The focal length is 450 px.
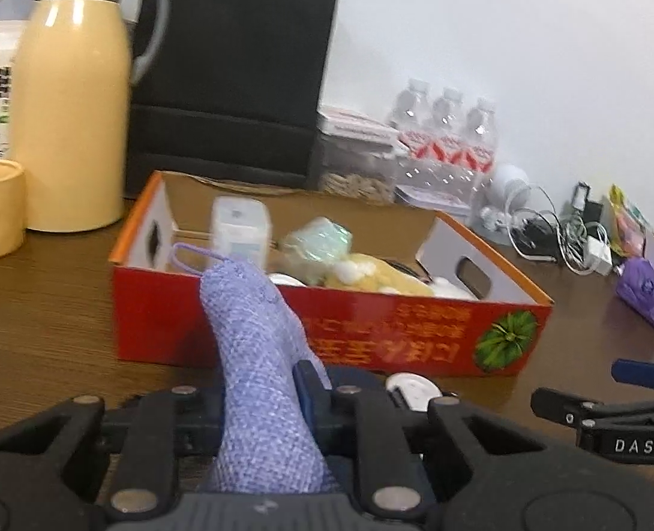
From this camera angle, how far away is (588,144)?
30.74 inches

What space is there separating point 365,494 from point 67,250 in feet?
1.38

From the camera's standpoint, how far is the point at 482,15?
64.6 cm

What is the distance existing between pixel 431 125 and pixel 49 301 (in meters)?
0.60

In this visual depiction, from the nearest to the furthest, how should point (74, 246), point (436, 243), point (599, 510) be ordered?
1. point (599, 510)
2. point (74, 246)
3. point (436, 243)

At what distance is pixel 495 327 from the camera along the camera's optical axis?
32.5 cm

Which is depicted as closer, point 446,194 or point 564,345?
point 564,345

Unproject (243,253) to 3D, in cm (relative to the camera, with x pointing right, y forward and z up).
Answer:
(-6.0, 31.7, 0.8)

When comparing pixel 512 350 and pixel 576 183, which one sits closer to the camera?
pixel 512 350

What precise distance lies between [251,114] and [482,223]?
1.477 feet

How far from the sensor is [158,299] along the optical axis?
0.831 ft

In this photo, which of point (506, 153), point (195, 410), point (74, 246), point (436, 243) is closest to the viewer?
point (195, 410)

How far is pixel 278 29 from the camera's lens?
20.10 inches

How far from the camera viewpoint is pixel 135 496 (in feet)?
0.19

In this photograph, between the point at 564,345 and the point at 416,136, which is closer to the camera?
the point at 564,345

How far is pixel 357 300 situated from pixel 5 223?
32.8 centimetres

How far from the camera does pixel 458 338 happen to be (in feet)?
1.05

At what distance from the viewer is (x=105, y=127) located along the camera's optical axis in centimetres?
41.0

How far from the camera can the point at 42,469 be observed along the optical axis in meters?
0.06

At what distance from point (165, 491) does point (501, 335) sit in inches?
12.46

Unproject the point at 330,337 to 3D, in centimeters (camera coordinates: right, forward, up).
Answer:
(0.3, 29.2, -4.7)

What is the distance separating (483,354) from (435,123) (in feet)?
1.52

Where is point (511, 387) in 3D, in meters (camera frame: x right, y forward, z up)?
(0.156, 0.343, -0.101)
